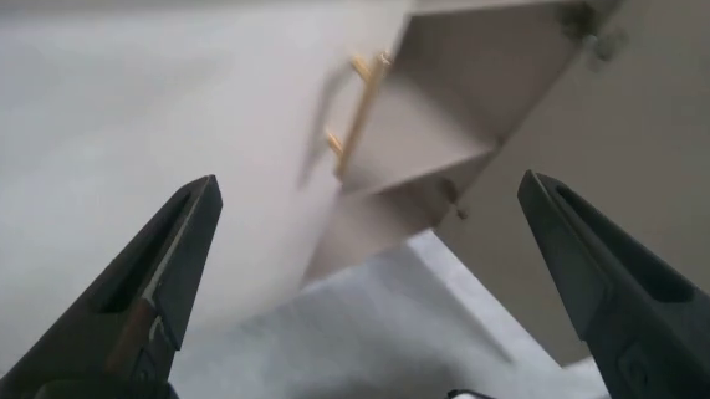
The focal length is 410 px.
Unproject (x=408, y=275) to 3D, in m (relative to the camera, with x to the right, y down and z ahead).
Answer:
(0.141, 0.200, 1.074)

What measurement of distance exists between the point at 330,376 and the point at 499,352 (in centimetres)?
43.0

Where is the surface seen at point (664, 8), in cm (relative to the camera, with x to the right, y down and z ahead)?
(40.2, -24.9, 53.8)

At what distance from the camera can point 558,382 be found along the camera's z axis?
984 mm

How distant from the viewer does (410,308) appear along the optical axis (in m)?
1.01

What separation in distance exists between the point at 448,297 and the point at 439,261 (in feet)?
0.35

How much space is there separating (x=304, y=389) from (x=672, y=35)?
33.59 inches

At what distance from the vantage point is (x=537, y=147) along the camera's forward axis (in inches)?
29.19

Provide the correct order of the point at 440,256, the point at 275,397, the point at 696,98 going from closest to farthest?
the point at 696,98
the point at 275,397
the point at 440,256

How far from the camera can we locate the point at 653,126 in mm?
603

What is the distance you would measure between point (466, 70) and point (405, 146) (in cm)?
21.9

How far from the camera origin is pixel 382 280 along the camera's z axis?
1.04 meters

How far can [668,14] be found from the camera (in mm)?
539

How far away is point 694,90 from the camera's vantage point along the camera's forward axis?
1.817 ft

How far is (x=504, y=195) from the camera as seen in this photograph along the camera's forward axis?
82.5 centimetres

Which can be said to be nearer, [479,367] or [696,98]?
[696,98]

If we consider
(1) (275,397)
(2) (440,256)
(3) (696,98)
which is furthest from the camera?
(2) (440,256)

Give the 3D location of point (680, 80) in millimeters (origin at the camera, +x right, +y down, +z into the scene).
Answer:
(441, -161, 559)

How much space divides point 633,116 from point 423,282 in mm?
617

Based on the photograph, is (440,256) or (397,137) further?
(440,256)

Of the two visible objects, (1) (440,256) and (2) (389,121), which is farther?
(1) (440,256)

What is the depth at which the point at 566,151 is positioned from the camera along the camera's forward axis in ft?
2.31

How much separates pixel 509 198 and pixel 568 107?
0.21m
